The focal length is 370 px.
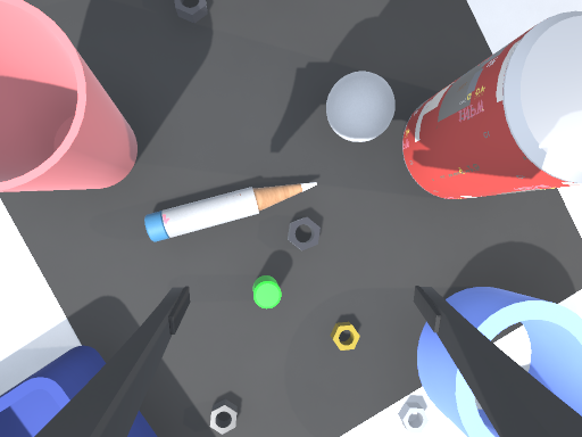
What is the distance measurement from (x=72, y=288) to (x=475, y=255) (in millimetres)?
273

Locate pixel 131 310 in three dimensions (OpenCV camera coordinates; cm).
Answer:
(-10.2, 5.9, 23.6)

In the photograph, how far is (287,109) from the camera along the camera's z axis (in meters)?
0.249

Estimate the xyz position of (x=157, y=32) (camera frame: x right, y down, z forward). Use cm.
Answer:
(-8.7, -12.1, 24.0)

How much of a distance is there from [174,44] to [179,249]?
0.134 meters

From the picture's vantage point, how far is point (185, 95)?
24.2 cm

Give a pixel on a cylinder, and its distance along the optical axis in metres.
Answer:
(266,291), 0.220 metres

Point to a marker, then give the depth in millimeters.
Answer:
[217,209], 226 millimeters

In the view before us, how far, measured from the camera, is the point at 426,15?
262 millimetres

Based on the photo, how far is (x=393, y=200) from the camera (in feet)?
0.844

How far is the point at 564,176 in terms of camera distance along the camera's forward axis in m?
0.155

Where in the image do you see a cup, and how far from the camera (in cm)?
[51, 110], 21.4 cm

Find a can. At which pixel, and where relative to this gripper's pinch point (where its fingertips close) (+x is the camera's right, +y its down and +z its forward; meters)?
(505,120), offset (0.086, -0.069, 0.018)

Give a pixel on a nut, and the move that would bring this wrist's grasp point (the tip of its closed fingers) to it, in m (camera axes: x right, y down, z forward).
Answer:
(313, 238), offset (0.010, -0.015, 0.104)

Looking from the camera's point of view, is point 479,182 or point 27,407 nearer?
point 479,182

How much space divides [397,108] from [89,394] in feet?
0.799

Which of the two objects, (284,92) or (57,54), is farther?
(284,92)

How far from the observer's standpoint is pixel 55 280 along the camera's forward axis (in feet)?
0.758

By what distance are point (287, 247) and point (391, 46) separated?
0.159 m

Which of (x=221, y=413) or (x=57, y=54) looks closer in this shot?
(x=57, y=54)

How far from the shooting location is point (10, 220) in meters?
0.229

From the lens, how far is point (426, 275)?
25.9 centimetres

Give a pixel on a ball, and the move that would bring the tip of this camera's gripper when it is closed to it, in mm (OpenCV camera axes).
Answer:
(360, 106), offset (36, -93, 77)
